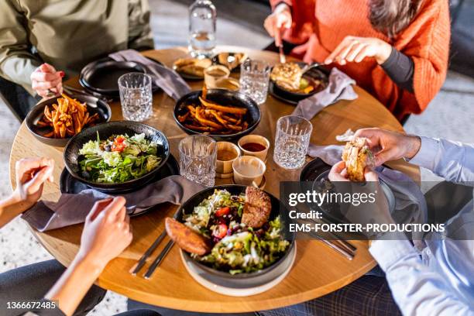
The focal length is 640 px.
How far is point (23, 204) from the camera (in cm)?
118.0
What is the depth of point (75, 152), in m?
1.30
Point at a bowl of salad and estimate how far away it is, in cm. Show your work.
Position in the image: (234, 239)
Opposite edges: (167, 218), (293, 261)
Size in the image = sqrt((293 - 167)^2 + (261 - 218)^2) = 133 px
True size ≈ 23.7 cm
Distance = focal length * true size / size in the image = 640 * 23.7 / 133 = 114.0 cm
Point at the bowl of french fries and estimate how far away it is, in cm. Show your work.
Position in the image: (217, 114)
Opposite edges: (174, 111), (260, 116)
Size in the image = sqrt((260 - 174)^2 + (116 - 111)^2) = 86 px
True size ≈ 19.5 cm
Distance = focal length * true size / size in the image = 640 * 19.5 / 86 = 145.1 cm
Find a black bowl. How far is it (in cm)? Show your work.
Position in the image: (245, 276)
Opposite edges: (189, 198), (276, 277)
Size in the image = sqrt((276 - 189)^2 + (277 - 198)^2) = 118 px
True size ≈ 20.4 cm
Distance = focal length * true size / size in the image = 640 * 20.4 / 118 = 110.6 cm
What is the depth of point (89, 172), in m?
1.27
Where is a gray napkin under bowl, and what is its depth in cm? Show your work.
Position in the image: (90, 196)
Opposite edges: (22, 218), (204, 187)
Size in the image = sqrt((204 - 22)^2 + (218 - 187)^2) = 185 px
True size ≈ 35.1 cm
Distance = focal length * true size / size in the image = 640 * 35.1 / 185 = 121.4 cm
